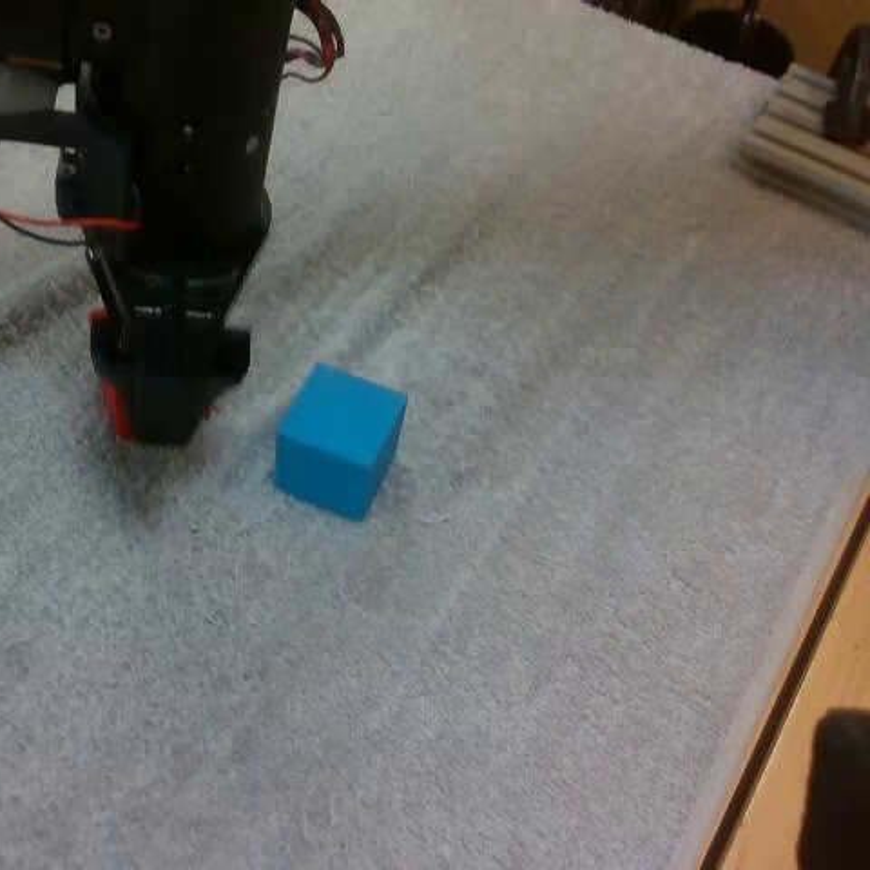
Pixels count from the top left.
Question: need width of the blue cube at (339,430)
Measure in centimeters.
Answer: 4.9

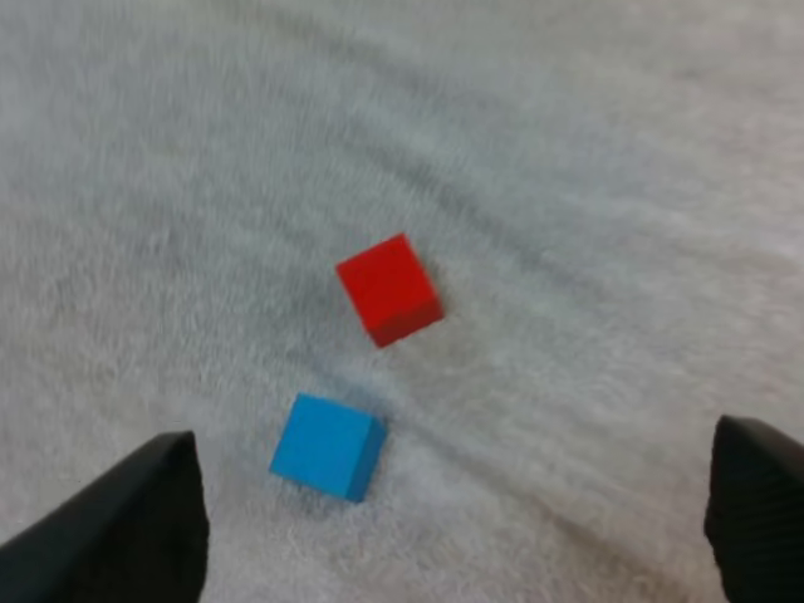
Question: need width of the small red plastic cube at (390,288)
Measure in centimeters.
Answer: 3.8

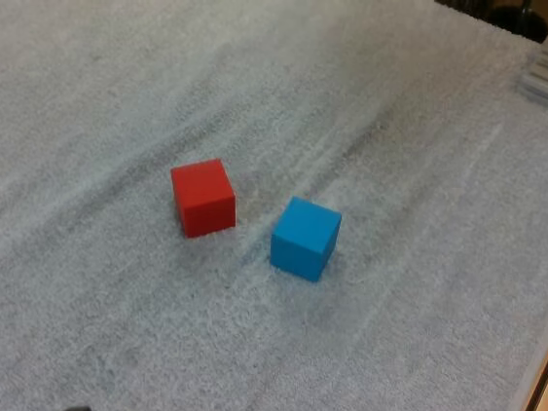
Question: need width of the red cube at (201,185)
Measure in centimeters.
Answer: 4.4

